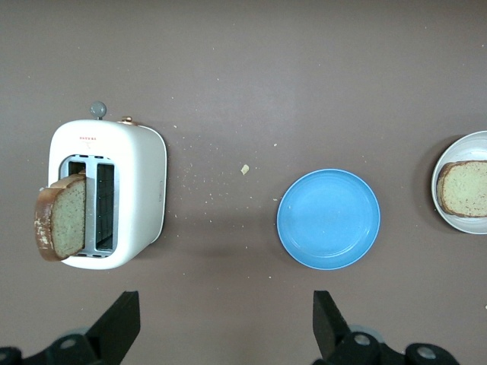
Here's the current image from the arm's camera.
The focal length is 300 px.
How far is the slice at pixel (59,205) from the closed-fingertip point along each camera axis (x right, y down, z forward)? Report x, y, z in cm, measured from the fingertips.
(-22.4, -3.7, 20.4)
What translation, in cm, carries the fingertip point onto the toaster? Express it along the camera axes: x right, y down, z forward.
(-16.4, -10.5, 25.2)
